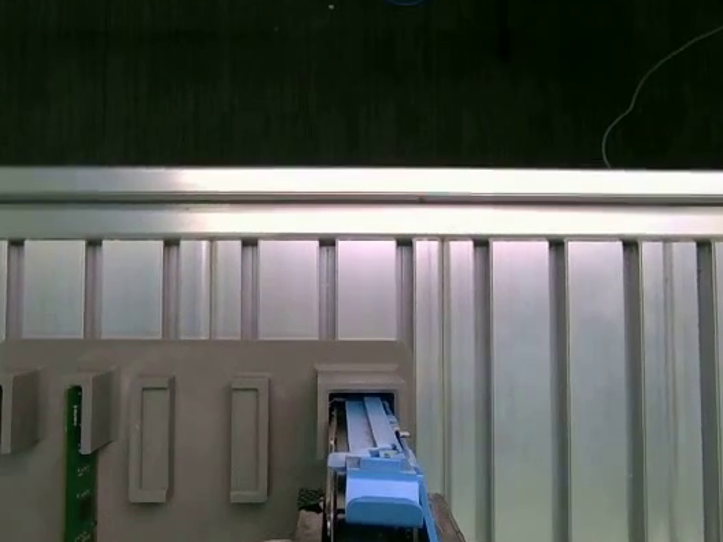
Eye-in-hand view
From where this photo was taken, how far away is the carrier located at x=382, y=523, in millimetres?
116 millimetres
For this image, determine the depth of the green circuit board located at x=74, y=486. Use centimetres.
23.7 centimetres
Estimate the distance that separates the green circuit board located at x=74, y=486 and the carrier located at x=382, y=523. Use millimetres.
186 millimetres
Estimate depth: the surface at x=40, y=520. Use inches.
9.9 inches
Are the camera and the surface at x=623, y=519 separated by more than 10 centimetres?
Yes
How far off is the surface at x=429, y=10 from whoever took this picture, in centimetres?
113.2 centimetres
